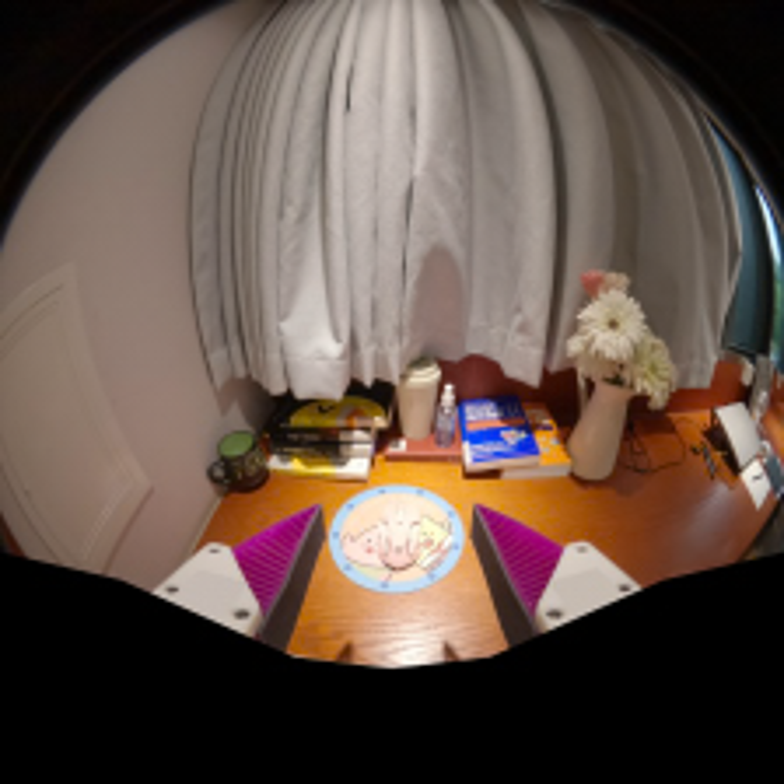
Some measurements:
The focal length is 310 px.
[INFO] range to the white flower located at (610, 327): 14.0 in
